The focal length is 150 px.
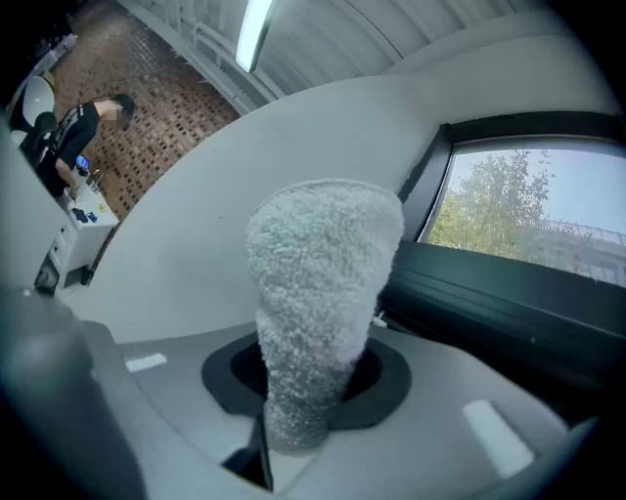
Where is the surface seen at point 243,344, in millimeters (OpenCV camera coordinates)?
(-35, 48, 61)

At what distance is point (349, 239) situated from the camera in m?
0.059

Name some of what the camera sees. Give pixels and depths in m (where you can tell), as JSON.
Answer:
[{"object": "person", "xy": [82, 132]}, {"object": "cloth", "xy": [319, 293], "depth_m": 0.058}]

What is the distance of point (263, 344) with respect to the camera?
0.063 meters

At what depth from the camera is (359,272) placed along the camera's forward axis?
59 millimetres

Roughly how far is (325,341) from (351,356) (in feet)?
0.060

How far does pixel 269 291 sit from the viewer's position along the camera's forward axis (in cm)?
6.3

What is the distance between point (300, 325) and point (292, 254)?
1.17 inches

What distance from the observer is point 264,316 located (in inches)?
2.50

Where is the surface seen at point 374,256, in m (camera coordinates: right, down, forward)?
(0.026, 0.004, 0.061)

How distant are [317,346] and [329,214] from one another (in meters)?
0.055

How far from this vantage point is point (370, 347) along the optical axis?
0.206ft

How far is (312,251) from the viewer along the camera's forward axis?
0.192 ft

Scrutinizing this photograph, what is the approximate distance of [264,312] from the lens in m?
0.064
